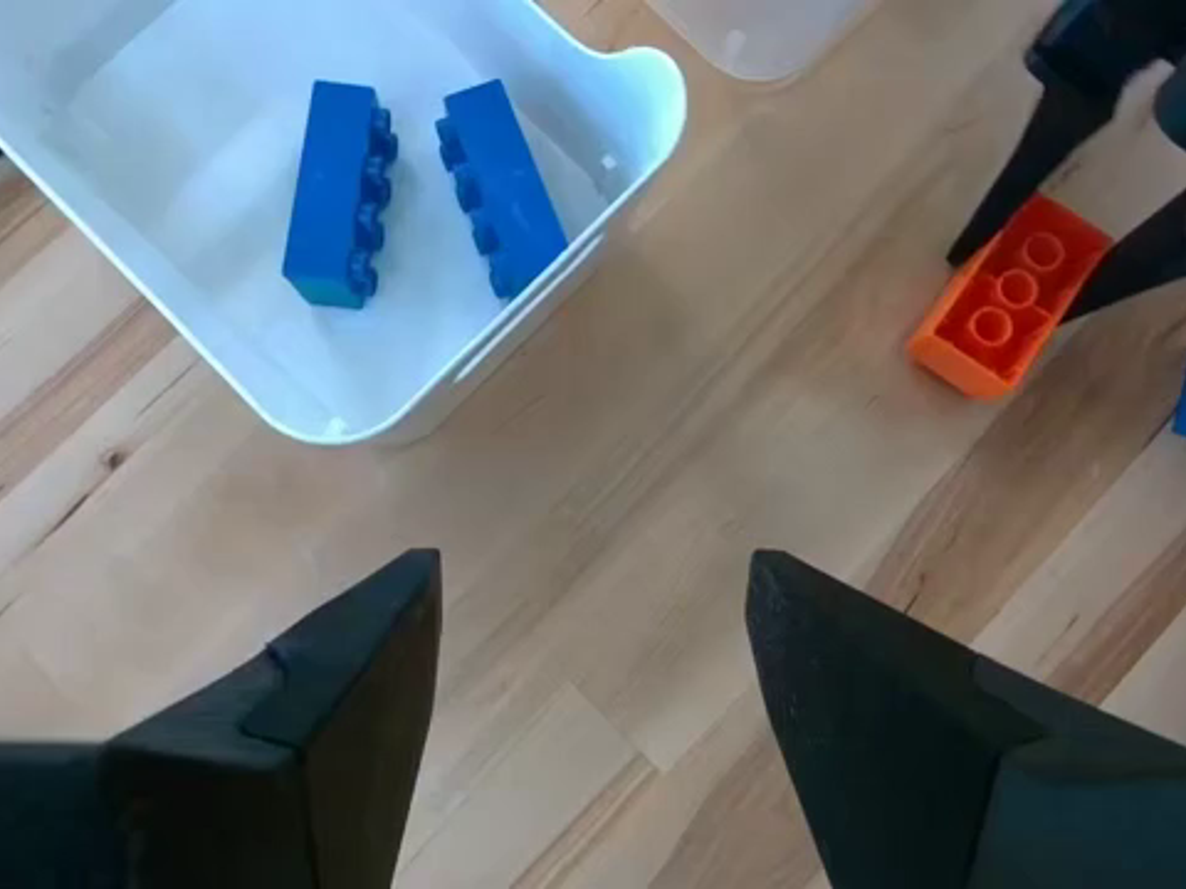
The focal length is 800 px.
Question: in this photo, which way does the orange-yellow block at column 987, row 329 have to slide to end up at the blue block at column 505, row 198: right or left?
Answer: Left.

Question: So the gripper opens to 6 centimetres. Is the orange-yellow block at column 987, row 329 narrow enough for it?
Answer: Yes.

